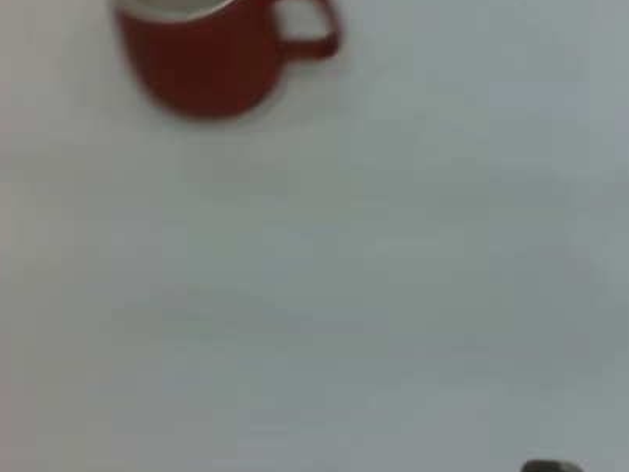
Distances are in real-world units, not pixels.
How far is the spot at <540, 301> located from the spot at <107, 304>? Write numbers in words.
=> Two hundred thirty-one millimetres.
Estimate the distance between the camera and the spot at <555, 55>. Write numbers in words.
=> Five hundred seventy-seven millimetres.
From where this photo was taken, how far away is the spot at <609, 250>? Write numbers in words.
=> Five hundred thirteen millimetres.
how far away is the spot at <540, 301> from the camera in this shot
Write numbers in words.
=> Five hundred two millimetres.
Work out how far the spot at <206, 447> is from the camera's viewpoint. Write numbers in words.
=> Four hundred eighty millimetres.
